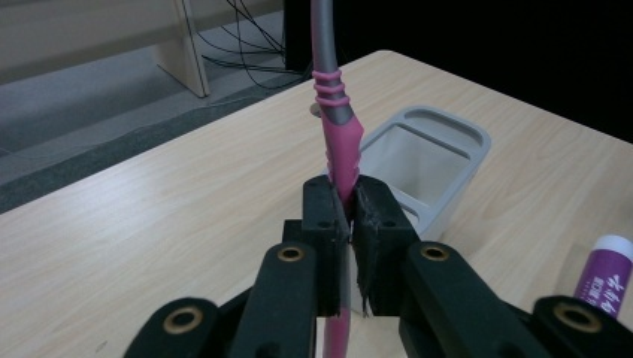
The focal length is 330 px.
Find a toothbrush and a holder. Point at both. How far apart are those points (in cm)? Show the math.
Toothbrush: at (342, 149), depth ≈ 9.4 cm
Holder: at (424, 160), depth ≈ 29.2 cm
Difference across the image ≈ 9.0 cm
Depth difference = 29.2 − 9.4 = 19.8 cm
Straight-line distance = √(difference across the image² + depth difference²) = √(9.0² + 19.8²) = 21.7 cm
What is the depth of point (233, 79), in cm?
185.3
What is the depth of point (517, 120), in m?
0.48
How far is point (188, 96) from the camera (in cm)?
172.4
